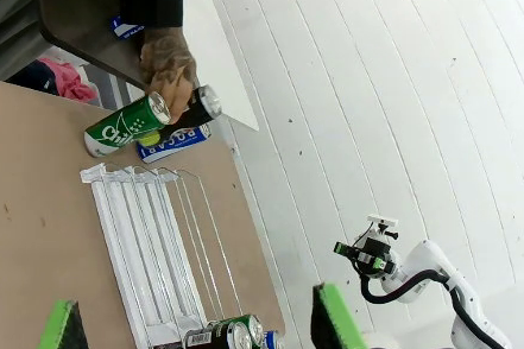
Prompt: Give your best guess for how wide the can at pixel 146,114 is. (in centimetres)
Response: Around 4.9 cm across.

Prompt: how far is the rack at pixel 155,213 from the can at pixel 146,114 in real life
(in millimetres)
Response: 211 mm

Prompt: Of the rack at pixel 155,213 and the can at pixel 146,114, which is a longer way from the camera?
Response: The rack is further.

